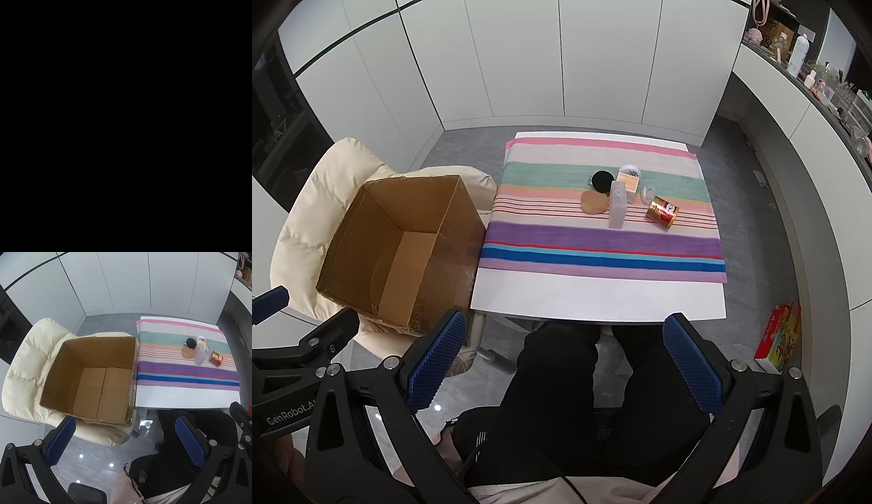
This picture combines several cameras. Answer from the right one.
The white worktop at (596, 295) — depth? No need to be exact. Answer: Approx. 18 inches.
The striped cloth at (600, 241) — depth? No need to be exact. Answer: Approx. 20 inches.
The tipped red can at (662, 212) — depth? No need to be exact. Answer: Approx. 19 inches.
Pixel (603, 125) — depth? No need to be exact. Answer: Approx. 52 inches.
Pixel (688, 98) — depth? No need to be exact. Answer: Approx. 40 inches.
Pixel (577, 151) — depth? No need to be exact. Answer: Approx. 25 inches.
